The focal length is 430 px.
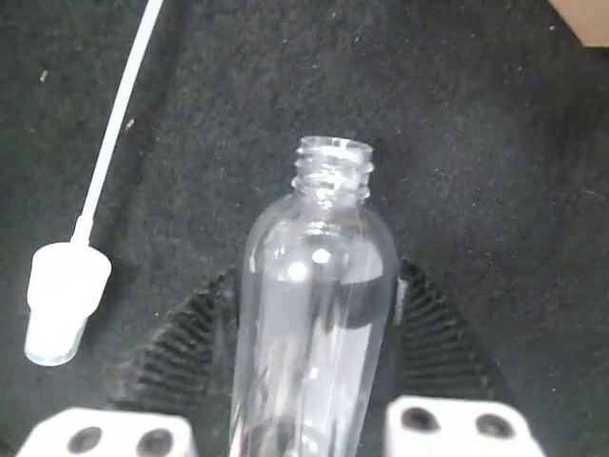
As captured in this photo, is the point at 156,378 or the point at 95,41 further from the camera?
the point at 95,41

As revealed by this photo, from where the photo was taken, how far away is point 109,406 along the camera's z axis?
0.270ft

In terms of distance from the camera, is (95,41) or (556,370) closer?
(95,41)

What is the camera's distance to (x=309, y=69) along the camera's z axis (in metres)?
0.135

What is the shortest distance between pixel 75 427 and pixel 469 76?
0.138m

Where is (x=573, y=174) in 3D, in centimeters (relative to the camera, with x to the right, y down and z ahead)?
(9.3, -1.7, 14.8)

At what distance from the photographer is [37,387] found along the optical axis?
0.173m

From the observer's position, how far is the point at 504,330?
16.7 centimetres

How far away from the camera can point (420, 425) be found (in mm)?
77

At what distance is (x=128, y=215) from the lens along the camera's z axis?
0.489 feet

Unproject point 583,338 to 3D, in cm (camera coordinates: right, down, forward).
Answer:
(11.1, 4.5, 16.9)

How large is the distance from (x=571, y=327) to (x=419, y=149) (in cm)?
9.4

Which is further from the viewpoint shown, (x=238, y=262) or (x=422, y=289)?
(x=238, y=262)

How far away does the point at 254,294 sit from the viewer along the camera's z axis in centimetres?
11.7

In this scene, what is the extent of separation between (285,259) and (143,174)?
62mm

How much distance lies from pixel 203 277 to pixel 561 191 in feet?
0.424

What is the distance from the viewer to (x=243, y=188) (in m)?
0.146

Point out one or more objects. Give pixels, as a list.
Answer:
- uncapped clear plastic bottle [319, 219]
